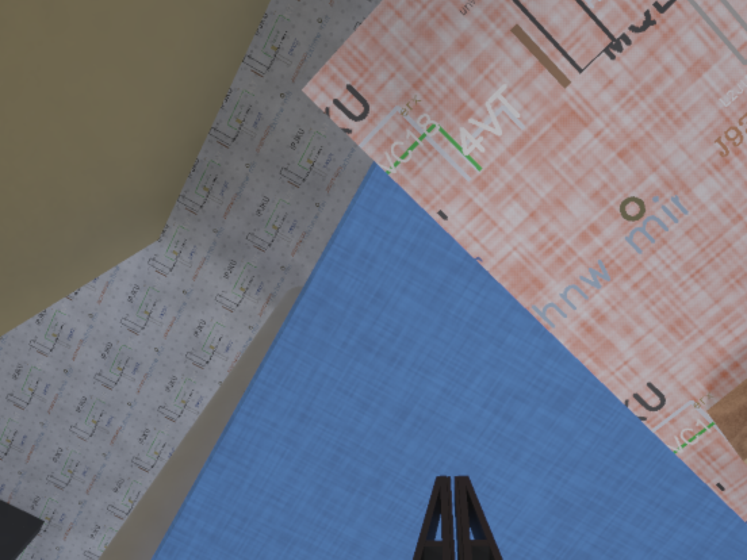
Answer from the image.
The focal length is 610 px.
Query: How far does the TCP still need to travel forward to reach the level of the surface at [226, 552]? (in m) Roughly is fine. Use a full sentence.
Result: Along the tool axis, the surface at [226, 552] sits beyond the tool tip by 0.11 m.
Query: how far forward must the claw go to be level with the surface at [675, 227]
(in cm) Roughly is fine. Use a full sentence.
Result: Along where the gripper points, the separation between its tips and the surface at [675, 227] is 11 cm.
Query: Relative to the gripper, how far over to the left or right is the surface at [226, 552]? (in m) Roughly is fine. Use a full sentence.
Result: Seen from the wrist camera, the surface at [226, 552] is offset from the fingertips by 0.10 m to the left.
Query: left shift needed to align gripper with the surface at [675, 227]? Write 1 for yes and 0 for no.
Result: 0
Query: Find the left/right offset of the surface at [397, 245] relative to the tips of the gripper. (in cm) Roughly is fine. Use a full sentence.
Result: Compared with the fingertips, the surface at [397, 245] sits off to the side by 2 cm to the left.
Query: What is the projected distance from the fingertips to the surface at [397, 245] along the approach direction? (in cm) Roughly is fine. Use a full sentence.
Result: To be level with the surface at [397, 245], the gripper must still advance 11 cm.
